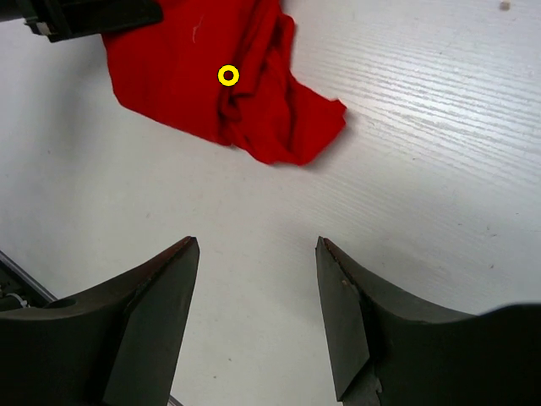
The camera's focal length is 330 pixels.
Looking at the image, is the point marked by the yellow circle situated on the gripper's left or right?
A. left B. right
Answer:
A
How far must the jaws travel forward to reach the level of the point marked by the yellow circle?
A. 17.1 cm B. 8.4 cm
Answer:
A
